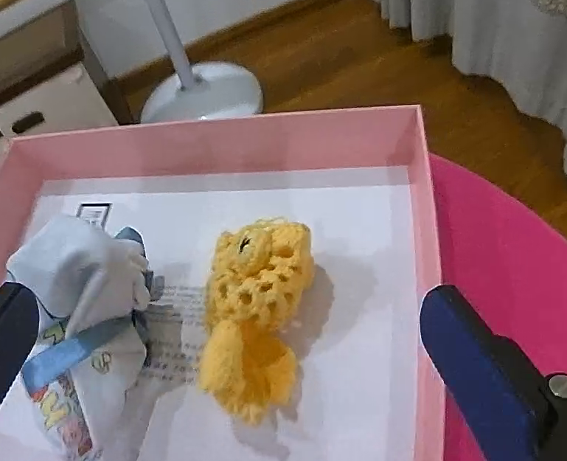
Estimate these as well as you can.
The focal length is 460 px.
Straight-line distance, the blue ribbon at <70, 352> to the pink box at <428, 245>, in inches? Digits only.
7.0
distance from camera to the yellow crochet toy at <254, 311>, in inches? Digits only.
8.1
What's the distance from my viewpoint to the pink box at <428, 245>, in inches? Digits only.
8.3
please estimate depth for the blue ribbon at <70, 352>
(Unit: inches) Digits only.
7.8
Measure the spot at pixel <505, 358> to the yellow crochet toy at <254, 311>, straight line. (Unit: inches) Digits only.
5.3
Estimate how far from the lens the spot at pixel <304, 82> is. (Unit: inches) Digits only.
53.5
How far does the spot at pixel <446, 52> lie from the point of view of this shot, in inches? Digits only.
51.8
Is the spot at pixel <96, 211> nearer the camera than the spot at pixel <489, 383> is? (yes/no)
No.
